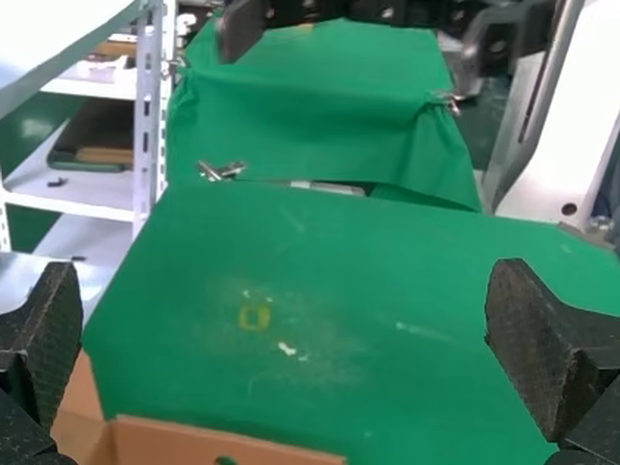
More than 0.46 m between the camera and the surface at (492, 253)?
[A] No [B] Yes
B
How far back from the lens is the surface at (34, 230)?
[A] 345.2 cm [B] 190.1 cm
B
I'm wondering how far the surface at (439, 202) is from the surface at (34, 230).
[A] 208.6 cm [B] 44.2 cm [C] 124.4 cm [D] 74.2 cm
C
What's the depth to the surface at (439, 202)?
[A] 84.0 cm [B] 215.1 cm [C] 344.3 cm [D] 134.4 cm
D
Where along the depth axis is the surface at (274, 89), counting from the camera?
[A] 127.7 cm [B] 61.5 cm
A
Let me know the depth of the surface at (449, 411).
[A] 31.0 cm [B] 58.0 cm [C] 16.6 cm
B
